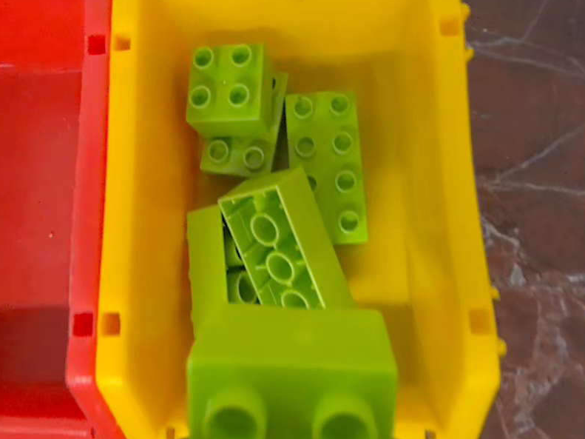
Question: Tell me which of the surface at <571, 195> and the lime green brick located at <291, 406> is more distant from the lens.
Answer: The surface at <571, 195> is deeper.

Question: please estimate depth for the surface at <471, 81>
Answer: Approximately 239 mm.

Question: Which of the two, the surface at <221, 215> or the surface at <293, 325>, is further from the camera?
Answer: The surface at <221, 215> is the more distant one.

Question: The surface at <288, 26> vs the surface at <313, 335>: is the first one farther from the camera? Reply YES or NO.
Answer: YES

Question: Depth estimate for the surface at <552, 219>, please.
Answer: The surface at <552, 219> sits about 230 mm away.

Question: I need the actual distance from the surface at <221, 215> to the lime green brick located at <291, 406>, not the on-screen one.
Answer: Best guess: 130 mm.

